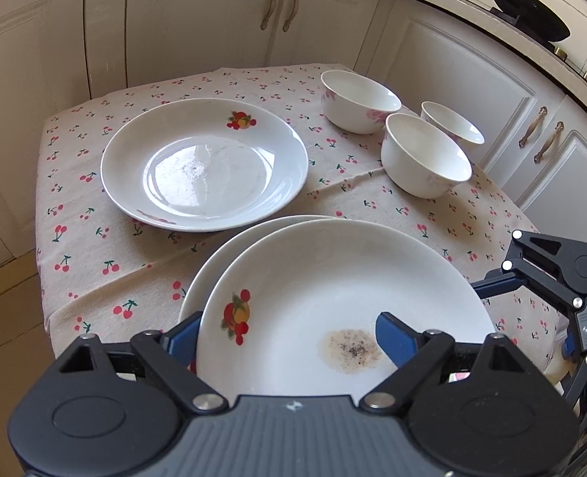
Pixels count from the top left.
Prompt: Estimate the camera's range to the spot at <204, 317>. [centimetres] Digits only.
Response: 12.5

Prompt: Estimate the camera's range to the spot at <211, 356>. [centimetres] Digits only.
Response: 12.0

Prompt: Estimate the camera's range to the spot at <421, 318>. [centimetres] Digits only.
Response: 16.5

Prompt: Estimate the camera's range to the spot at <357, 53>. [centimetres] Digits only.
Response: 85.6

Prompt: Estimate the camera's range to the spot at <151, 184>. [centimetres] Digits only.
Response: 23.6

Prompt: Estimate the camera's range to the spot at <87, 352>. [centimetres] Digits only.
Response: 7.7

